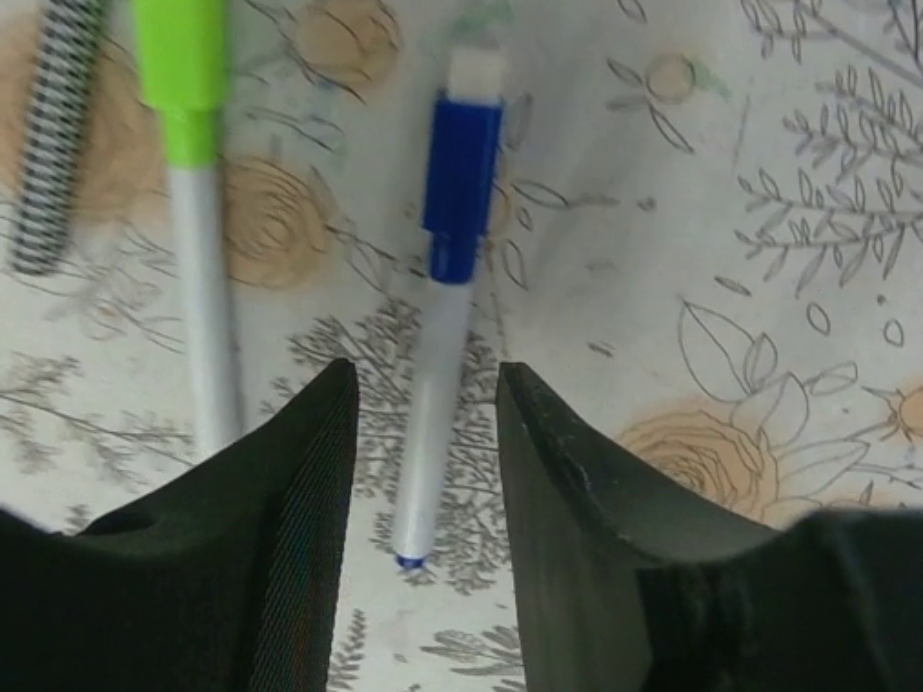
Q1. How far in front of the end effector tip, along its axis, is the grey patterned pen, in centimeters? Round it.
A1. 3 cm.

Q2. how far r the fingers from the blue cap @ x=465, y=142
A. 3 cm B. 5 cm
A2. B

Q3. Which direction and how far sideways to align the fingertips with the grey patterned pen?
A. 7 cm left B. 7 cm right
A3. A

